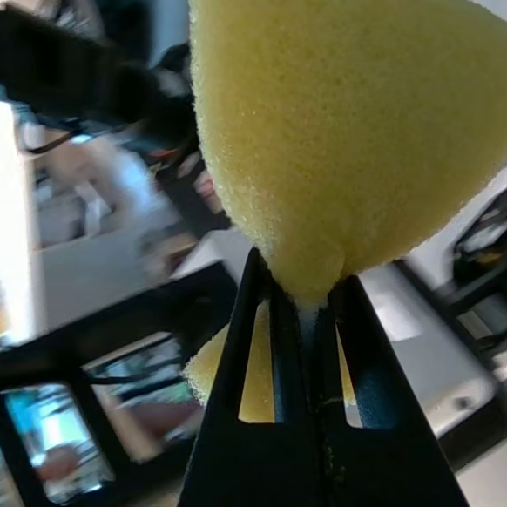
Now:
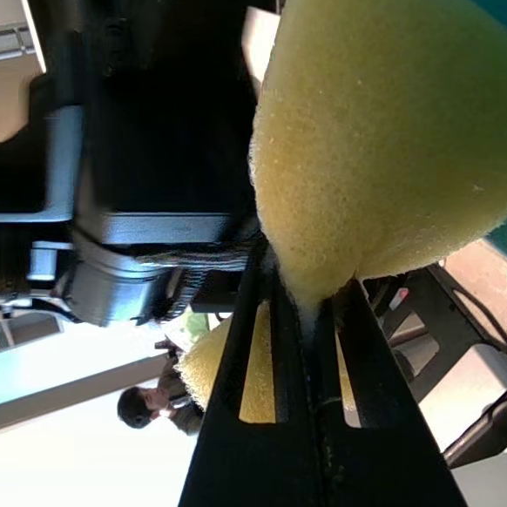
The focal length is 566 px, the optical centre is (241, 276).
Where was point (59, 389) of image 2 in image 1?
out of view
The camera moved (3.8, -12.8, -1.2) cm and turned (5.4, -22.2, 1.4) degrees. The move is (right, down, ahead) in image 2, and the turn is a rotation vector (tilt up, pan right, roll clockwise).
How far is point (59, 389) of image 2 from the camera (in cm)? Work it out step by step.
In image 1: out of view, so can't triangulate
Depth by eye ≈ 422.2 cm
